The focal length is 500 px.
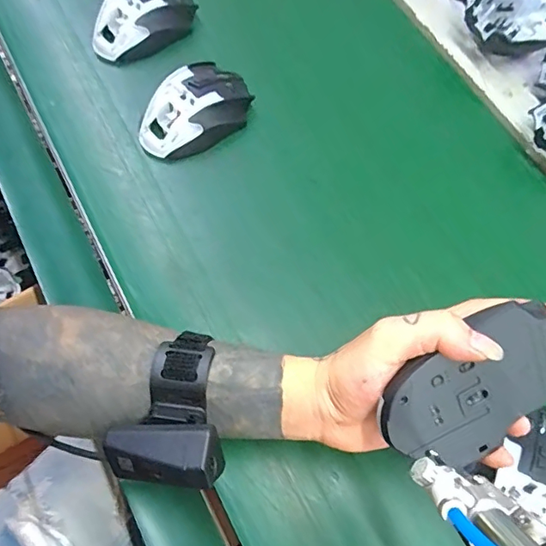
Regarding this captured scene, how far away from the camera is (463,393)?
10.94 inches

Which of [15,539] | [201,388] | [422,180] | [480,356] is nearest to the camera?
[480,356]

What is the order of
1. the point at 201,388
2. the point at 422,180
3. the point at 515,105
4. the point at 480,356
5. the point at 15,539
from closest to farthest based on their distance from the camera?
the point at 480,356
the point at 201,388
the point at 15,539
the point at 515,105
the point at 422,180

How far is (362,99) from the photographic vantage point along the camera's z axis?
0.877 metres

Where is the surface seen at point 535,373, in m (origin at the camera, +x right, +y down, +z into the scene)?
(0.145, 0.057, 0.282)

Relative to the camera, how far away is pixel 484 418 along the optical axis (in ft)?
0.928

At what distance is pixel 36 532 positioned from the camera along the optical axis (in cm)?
44.1

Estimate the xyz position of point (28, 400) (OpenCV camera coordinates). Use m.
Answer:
(-0.157, 0.082, 0.307)

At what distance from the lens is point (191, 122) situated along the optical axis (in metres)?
0.484

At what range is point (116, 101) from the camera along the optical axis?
528 mm

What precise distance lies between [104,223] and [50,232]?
4.6 cm

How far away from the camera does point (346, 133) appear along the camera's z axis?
3.029ft

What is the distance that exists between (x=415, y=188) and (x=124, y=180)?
1.916ft

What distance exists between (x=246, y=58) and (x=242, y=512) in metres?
0.784

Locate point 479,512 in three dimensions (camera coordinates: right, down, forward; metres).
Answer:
(0.071, 0.082, 0.167)

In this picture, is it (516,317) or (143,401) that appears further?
(143,401)

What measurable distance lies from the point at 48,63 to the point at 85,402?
0.402 m

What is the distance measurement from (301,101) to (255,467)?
27.60 inches

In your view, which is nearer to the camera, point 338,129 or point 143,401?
point 143,401

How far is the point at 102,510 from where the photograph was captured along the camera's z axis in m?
0.483

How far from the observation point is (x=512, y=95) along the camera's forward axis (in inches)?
21.33

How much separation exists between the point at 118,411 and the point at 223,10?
79.0cm
